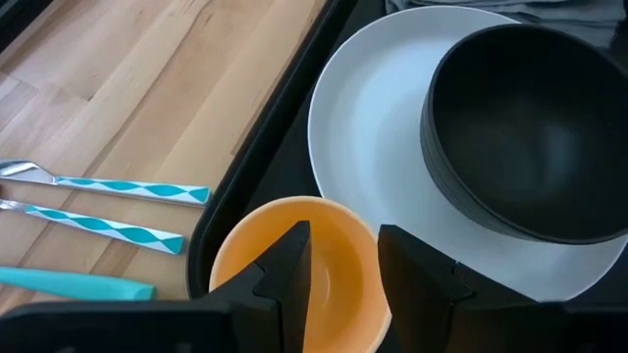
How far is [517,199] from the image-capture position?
251mm

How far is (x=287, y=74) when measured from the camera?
0.877 ft

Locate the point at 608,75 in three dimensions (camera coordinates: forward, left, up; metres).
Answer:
(0.211, -0.196, 0.070)

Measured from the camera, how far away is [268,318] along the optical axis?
50 mm

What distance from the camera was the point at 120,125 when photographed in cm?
26.4

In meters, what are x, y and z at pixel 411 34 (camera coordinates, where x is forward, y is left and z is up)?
(0.289, -0.087, 0.132)

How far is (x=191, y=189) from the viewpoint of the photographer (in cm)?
24.0

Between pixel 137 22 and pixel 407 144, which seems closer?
pixel 407 144

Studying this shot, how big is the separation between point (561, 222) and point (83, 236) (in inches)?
13.51

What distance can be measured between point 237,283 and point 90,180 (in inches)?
9.43

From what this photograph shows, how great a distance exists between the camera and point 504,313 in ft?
0.148

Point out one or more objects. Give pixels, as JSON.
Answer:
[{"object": "cup", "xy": [339, 270]}]

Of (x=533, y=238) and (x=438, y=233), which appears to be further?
(x=438, y=233)

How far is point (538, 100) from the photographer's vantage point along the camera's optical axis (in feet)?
0.807

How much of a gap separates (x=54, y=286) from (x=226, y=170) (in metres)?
0.141

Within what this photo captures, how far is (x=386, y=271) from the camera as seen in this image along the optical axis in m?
0.096

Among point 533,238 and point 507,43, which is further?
point 507,43

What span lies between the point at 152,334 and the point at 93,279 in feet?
0.762
